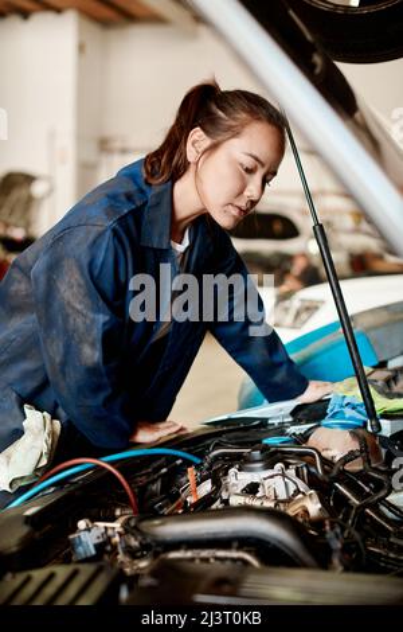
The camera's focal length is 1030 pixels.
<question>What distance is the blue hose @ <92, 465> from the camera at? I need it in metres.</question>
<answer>about 1.700 metres</answer>
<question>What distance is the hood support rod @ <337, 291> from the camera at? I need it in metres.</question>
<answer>about 1.666 metres</answer>
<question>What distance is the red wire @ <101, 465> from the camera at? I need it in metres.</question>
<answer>about 1.678 metres</answer>
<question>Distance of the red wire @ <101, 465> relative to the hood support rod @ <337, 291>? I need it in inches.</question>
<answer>about 18.9 inches</answer>
